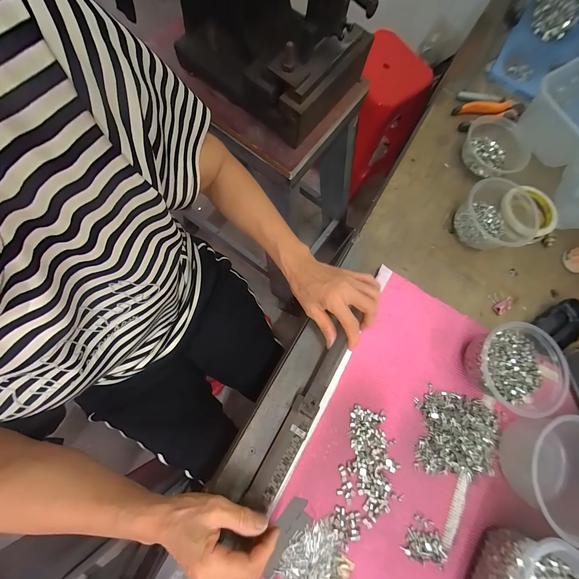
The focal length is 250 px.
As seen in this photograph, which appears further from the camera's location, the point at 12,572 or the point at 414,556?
the point at 12,572

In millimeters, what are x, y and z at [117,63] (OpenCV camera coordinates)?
(-113, -148, 163)

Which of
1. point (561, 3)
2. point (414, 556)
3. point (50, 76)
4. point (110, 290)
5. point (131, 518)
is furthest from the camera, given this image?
point (561, 3)

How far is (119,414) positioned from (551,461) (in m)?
0.677

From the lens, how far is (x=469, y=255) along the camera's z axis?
16.78 inches

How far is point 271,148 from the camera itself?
46.5cm

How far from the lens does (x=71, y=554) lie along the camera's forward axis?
15.93 inches

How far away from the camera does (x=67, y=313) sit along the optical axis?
211mm

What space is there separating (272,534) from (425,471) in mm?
213

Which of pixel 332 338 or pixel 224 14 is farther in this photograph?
pixel 224 14

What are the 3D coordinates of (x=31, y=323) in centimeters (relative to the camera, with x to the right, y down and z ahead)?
(-20.0, 2.7, 19.3)

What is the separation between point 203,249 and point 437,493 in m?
0.542

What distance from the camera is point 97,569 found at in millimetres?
703

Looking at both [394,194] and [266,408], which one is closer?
[266,408]

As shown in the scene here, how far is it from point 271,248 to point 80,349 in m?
0.240

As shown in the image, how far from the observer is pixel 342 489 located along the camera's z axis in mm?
320

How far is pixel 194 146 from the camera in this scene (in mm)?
275

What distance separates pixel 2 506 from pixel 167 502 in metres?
0.159

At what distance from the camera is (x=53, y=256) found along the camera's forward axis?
0.177 meters

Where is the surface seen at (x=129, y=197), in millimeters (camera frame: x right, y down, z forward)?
(-131, -75, 203)

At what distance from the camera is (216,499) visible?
0.274m

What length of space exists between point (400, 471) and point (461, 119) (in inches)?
24.59

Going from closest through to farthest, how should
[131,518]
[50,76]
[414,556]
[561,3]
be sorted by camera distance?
1. [50,76]
2. [131,518]
3. [414,556]
4. [561,3]
